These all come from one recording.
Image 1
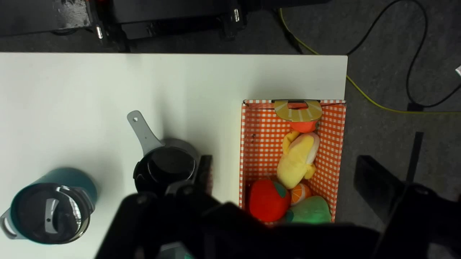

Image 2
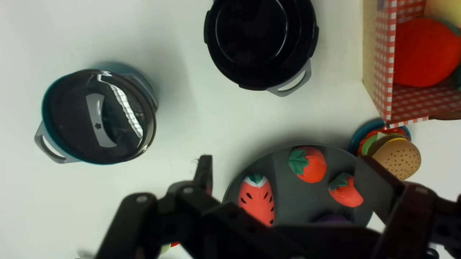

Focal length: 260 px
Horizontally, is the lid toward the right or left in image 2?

left

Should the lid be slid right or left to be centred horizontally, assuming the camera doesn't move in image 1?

right

